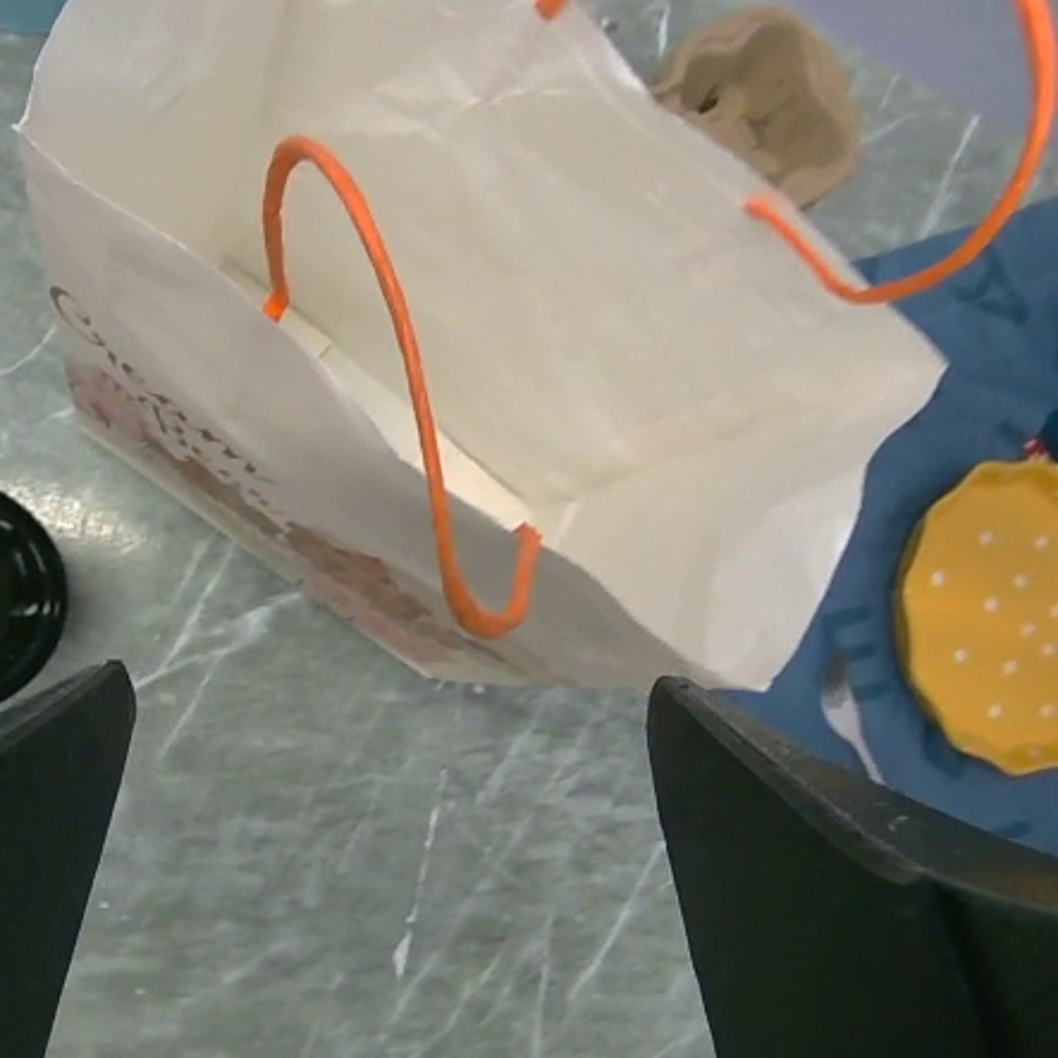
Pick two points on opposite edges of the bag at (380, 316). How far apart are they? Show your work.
Actual size ≈ 22.5 cm
Endpoints: (46, 255), (910, 415)
Size in pixels = √((910 − 46)² + (415 − 255)²) = 879 px
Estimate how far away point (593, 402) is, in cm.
36.5
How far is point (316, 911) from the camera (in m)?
0.461
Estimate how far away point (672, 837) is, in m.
0.135
